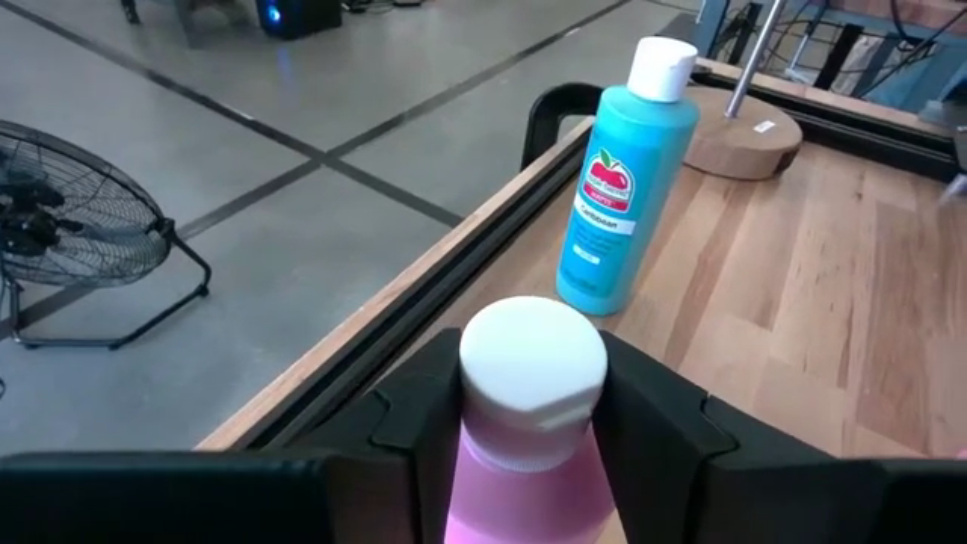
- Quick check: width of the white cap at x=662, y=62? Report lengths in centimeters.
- Approximately 3 cm.
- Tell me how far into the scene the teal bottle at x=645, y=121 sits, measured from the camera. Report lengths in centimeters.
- Approximately 23 cm.
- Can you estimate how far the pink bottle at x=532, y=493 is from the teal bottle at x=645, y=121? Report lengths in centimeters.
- Approximately 19 cm.
